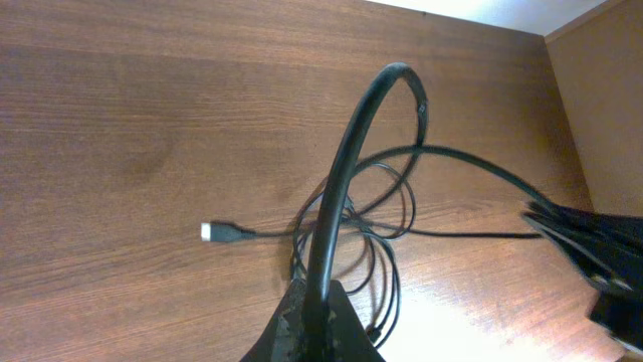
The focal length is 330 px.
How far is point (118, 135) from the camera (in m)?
0.390
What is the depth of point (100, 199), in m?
0.368
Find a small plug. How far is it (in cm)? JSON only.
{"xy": [217, 231], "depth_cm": 41.4}
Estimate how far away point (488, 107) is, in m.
0.709
